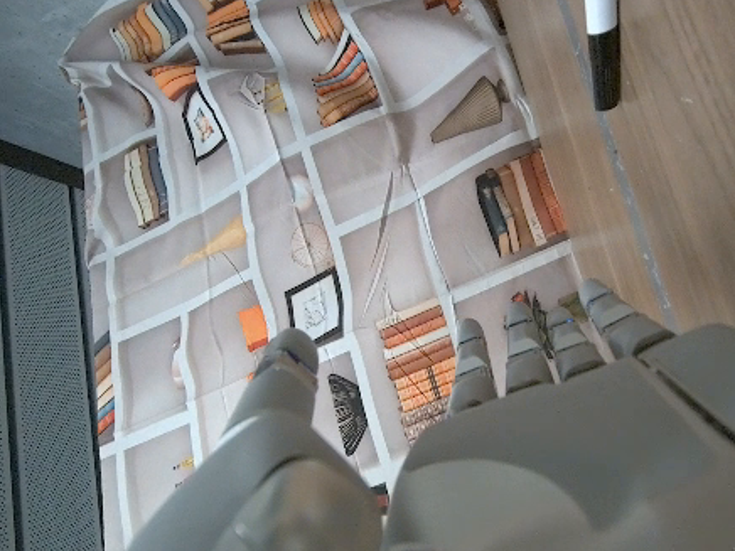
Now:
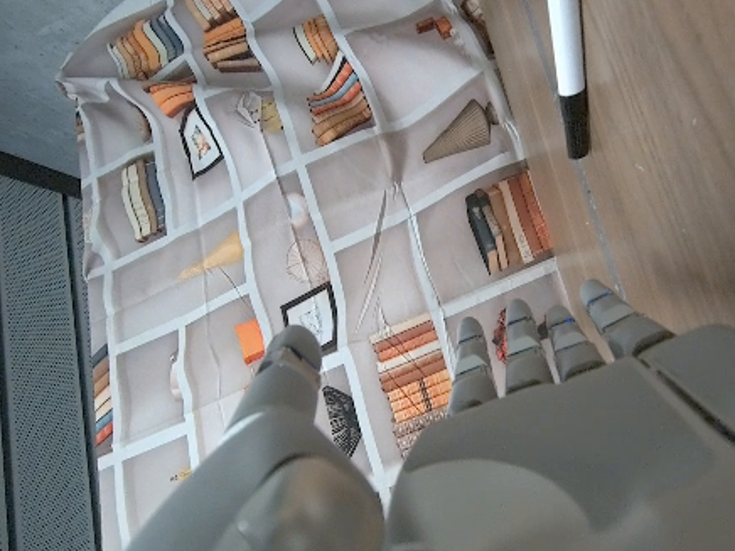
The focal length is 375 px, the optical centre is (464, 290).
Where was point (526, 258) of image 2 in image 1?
[539, 241]
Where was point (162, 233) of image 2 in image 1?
[165, 218]
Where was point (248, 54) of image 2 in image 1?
[251, 35]
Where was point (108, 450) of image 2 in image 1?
[110, 439]
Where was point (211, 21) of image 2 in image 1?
[214, 2]
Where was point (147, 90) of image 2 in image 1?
[149, 72]
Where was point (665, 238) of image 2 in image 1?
[717, 180]
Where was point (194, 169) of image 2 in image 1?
[197, 153]
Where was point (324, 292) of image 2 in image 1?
[329, 277]
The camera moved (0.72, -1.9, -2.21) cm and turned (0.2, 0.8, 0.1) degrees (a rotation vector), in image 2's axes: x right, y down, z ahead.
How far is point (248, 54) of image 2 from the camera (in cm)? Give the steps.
Match in image 1: (251, 35)
Lens distortion: small, but non-square pixels can throw off triangulation
Depth ≈ 73.8 cm
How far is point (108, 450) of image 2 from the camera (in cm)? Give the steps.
Match in image 1: (110, 439)
Lens distortion: small, but non-square pixels can throw off triangulation
Depth ≈ 64.9 cm
